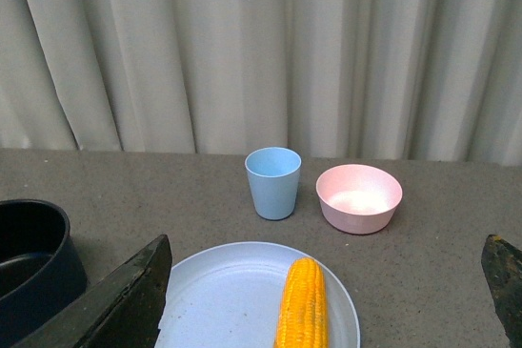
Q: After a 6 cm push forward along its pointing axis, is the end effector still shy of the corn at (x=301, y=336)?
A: Yes
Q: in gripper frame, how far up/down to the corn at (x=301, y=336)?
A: Down by 22.8 cm
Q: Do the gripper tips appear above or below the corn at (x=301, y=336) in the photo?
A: Above
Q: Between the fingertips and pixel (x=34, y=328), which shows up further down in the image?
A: Pixel (x=34, y=328)
